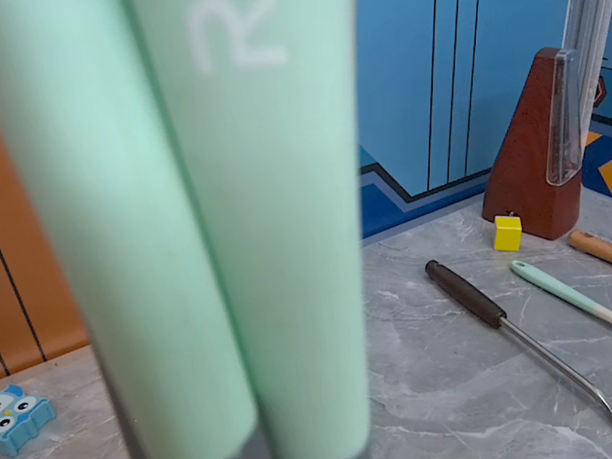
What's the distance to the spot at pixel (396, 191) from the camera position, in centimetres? 72.8 centimetres
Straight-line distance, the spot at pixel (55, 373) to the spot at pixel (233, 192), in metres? 0.544 metres
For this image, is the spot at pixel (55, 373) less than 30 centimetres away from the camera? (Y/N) N
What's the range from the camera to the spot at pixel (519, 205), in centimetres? 68.5 centimetres
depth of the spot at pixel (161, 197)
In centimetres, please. 4.6 centimetres
